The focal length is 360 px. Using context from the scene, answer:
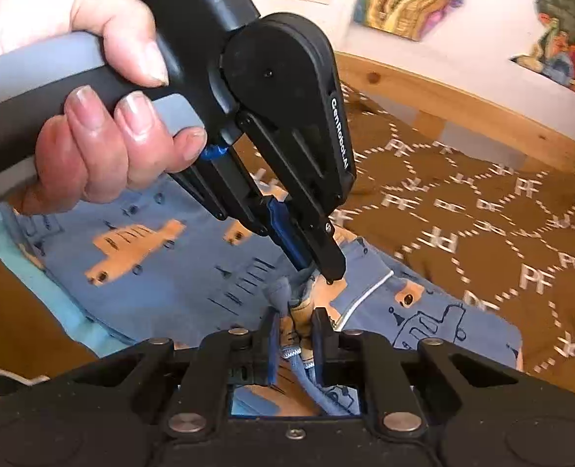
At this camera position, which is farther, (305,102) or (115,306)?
(115,306)

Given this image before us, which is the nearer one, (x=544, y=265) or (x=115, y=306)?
(x=115, y=306)

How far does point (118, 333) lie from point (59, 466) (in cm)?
18.0

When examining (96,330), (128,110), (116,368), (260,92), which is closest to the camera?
(116,368)

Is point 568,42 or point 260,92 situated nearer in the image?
point 260,92

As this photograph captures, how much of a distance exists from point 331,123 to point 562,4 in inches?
24.69

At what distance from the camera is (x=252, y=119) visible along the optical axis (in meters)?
0.146

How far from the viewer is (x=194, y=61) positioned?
12.8 cm

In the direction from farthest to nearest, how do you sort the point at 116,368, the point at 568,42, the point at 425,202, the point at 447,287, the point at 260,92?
1. the point at 568,42
2. the point at 425,202
3. the point at 447,287
4. the point at 260,92
5. the point at 116,368

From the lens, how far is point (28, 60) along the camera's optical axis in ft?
0.277

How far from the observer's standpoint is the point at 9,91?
0.082 meters

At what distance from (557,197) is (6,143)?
53.6 cm

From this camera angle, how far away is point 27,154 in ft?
0.306

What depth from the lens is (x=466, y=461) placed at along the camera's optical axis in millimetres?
43

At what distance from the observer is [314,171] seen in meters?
0.156

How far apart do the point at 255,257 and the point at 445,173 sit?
1.047ft

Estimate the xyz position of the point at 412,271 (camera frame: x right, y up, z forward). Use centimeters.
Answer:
(9.7, -3.0, 27.5)

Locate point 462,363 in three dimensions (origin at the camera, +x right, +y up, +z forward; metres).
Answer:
(0.042, -0.031, 0.077)

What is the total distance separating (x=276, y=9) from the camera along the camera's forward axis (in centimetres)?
62.6

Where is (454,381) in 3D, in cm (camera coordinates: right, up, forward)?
(3.4, -3.1, 6.6)

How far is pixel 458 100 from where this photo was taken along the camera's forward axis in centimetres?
49.5

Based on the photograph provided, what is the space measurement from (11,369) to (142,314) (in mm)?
96

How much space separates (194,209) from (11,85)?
0.243 m
